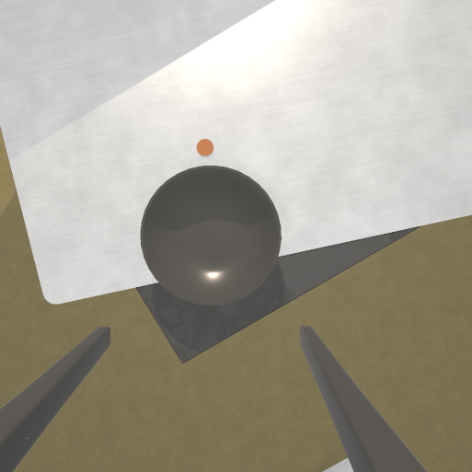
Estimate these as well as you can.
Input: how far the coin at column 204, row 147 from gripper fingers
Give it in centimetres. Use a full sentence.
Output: From the fingertips, the distance to the coin at column 204, row 147 comes to 34.0 cm.
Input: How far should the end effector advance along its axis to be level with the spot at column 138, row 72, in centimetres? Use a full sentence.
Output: Projected onto the approach axis, the distance from the fingertips to the spot at column 138, row 72 comes to 32.6 cm.
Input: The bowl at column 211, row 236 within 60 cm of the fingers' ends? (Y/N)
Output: Y
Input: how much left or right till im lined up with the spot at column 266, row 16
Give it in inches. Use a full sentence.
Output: In the left-right direction, the spot at column 266, row 16 is displaced from the claw by 2.1 in to the right.
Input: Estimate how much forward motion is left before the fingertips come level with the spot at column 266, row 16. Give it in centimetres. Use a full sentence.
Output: The along-axis distance from the fingertips to the spot at column 266, row 16 works out to 32.7 cm.
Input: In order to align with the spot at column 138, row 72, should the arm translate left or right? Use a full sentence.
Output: Aligning the TCP with the spot at column 138, row 72 requires a shift to the left.
